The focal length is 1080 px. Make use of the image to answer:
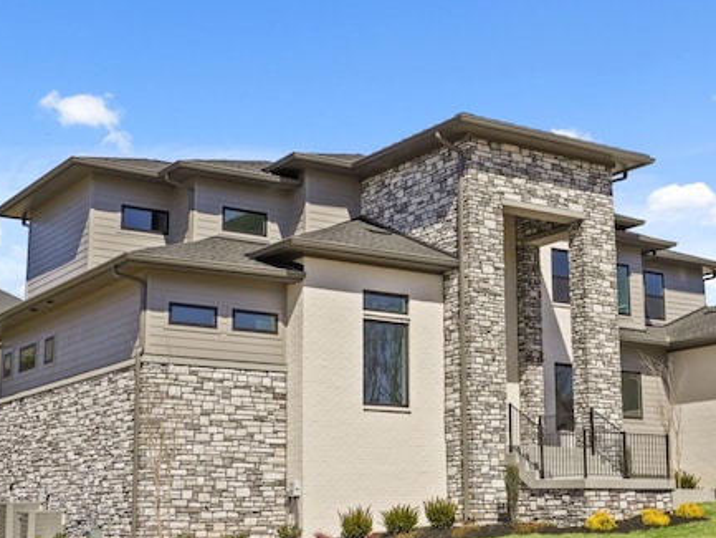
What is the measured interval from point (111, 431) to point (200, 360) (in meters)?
2.23

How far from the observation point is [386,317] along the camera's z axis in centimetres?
2144

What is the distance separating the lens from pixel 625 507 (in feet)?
66.6

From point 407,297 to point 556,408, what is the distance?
5.04 m

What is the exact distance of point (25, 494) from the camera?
24.0 metres

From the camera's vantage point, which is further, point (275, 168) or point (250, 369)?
point (275, 168)

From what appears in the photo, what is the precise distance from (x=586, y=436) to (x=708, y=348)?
7.05 m

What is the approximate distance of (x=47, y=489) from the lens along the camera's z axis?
2297cm

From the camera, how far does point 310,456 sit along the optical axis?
2013cm

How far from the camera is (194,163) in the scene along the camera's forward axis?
23723mm

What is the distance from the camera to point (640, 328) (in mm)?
29094

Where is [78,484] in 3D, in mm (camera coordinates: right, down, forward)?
(-5482, 4229, 21587)

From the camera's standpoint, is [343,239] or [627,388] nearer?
[343,239]

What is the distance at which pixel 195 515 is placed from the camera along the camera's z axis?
19.4 meters

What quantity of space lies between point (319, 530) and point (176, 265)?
551cm

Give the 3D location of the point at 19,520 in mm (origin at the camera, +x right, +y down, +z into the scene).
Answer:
(-6773, 5035, 22037)

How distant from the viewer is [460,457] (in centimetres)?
2109

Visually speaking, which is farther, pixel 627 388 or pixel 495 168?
pixel 627 388

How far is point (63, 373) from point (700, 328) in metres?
16.1

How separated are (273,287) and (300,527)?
15.1 feet

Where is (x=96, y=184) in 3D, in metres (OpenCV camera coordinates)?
(-5.81, -1.87, 24.64)
